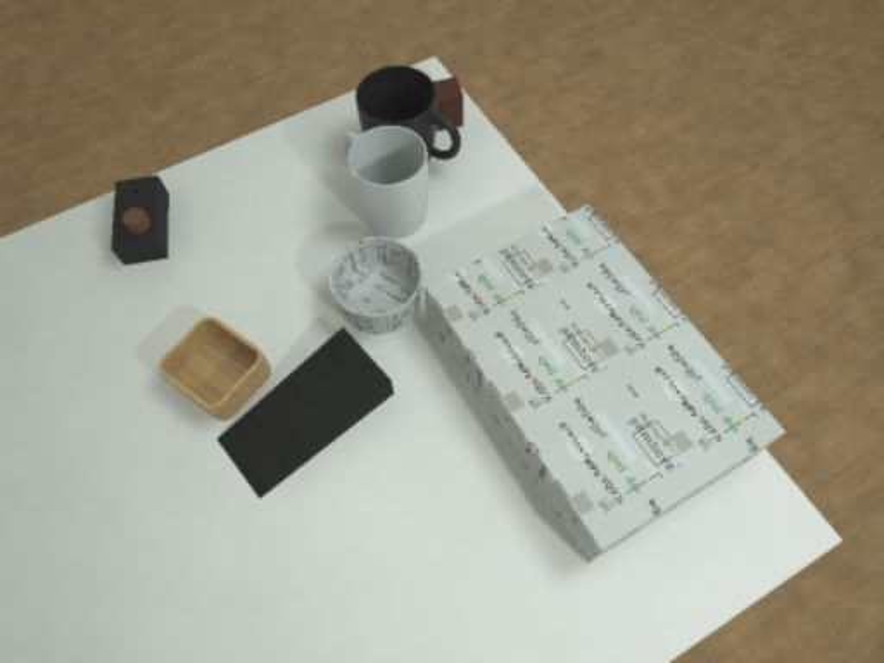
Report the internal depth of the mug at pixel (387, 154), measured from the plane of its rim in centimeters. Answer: 8 cm
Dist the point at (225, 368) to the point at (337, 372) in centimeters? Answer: 11 cm
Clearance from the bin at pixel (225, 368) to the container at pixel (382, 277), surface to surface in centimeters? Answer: 8 cm
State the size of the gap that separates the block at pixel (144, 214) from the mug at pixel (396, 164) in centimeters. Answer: 19 cm
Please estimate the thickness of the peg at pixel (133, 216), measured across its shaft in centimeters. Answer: 2 cm
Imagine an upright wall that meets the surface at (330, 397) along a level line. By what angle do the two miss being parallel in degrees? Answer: 78°
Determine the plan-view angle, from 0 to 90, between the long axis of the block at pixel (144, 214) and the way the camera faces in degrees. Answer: 7°
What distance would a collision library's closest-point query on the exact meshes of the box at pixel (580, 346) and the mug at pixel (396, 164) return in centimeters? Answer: 9 cm
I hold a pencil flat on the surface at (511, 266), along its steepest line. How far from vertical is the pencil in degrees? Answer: 90°
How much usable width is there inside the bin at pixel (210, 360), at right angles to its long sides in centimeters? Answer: 6 cm
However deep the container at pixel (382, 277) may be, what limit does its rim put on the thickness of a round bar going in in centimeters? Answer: 8 cm
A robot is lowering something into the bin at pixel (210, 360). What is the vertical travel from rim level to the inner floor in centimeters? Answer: 3 cm
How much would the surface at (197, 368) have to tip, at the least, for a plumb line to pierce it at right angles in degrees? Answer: 1°
